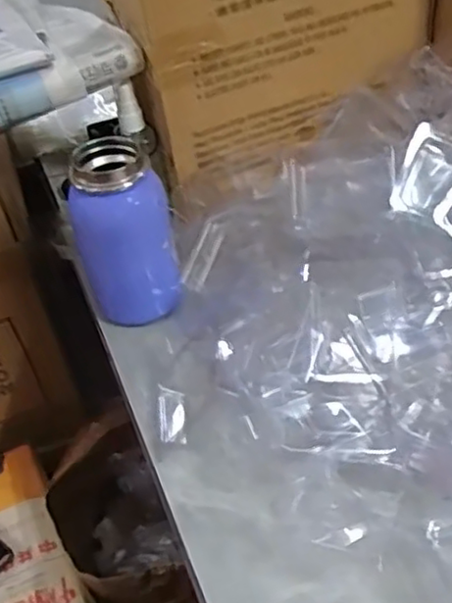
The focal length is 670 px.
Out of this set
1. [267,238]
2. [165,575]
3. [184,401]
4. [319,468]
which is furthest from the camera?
[165,575]

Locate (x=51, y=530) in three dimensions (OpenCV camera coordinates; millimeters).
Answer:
(-194, 256, 745)

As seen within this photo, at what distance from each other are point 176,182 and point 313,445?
12.10 inches

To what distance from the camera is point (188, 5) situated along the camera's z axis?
55.1 cm

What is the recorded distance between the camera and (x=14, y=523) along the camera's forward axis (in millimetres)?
753

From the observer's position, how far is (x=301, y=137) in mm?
680

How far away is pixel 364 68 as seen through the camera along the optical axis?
0.66 meters

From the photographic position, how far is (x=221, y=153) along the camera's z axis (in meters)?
0.65

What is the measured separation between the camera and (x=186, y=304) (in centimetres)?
57.1

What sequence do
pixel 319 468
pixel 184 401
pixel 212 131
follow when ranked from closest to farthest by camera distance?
pixel 319 468, pixel 184 401, pixel 212 131

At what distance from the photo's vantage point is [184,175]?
651 mm

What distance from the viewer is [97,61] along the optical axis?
0.58 metres

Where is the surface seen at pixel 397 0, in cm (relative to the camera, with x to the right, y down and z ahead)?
(16.1, -28.1, 63.8)

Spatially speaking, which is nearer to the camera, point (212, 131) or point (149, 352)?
point (149, 352)

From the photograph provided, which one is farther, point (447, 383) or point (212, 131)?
point (212, 131)

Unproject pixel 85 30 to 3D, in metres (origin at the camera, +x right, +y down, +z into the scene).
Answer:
(-0.127, -0.246, 0.631)

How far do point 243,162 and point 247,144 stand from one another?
0.056 feet

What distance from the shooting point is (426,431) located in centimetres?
44.9

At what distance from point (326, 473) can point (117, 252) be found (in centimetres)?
23.4

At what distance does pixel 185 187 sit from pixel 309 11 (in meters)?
0.19

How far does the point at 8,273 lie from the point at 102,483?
0.985 feet

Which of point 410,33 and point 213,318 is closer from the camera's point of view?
point 213,318

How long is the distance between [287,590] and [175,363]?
0.19 metres
